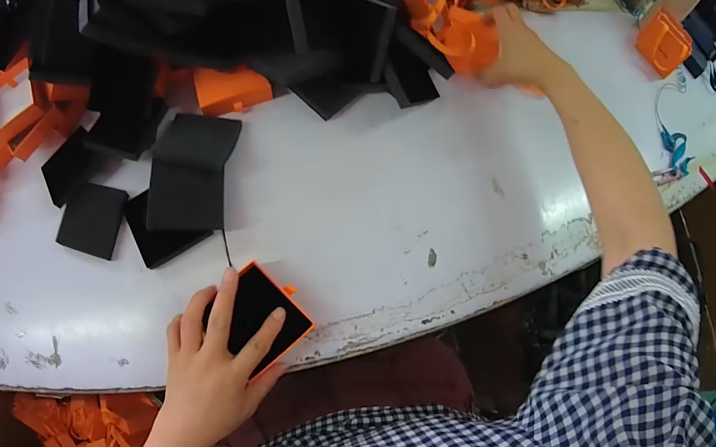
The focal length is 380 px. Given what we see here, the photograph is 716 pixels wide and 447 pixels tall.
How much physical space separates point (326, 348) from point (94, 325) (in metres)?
0.27

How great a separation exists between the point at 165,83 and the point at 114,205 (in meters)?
0.16

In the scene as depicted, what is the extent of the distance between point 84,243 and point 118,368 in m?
0.15

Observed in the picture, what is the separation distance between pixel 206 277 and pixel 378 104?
0.933ft

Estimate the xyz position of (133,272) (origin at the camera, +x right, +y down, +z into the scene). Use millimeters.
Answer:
(-245, 63, 368)

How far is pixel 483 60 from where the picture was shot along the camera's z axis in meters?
0.46

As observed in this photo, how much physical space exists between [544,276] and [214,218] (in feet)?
1.27

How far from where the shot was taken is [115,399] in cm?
62.0

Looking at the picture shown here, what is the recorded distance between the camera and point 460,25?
445 millimetres

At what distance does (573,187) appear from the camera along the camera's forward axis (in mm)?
453

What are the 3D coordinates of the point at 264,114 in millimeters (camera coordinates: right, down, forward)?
(-111, -128, 431)

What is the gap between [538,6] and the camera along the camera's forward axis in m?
0.52

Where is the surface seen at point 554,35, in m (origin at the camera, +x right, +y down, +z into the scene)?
(0.341, -0.299, 0.521)

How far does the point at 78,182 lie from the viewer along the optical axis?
0.38 m

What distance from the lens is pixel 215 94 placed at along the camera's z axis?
40.0cm

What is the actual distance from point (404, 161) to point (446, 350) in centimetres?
27.4

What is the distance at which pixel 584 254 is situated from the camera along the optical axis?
431 millimetres

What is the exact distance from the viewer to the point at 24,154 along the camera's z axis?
342mm
